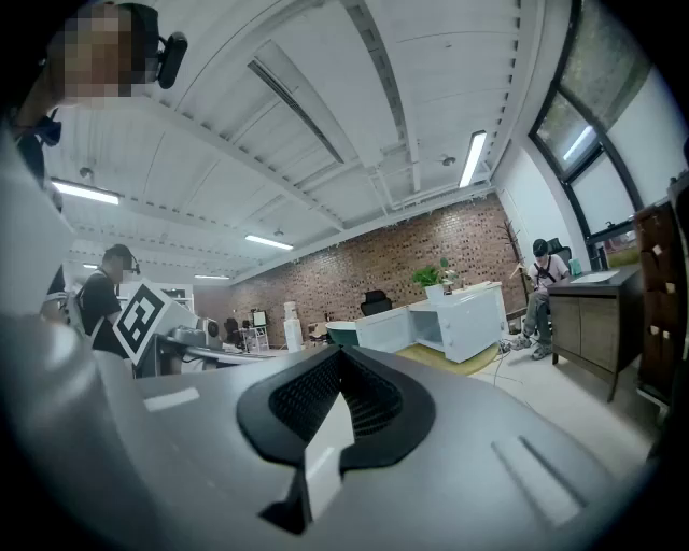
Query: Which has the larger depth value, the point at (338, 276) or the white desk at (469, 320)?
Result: point at (338, 276)
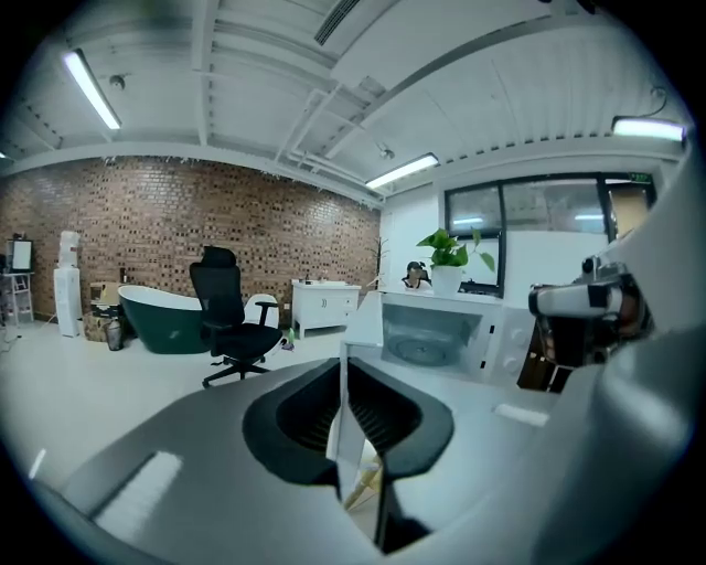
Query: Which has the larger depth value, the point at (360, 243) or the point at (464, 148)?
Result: point at (360, 243)
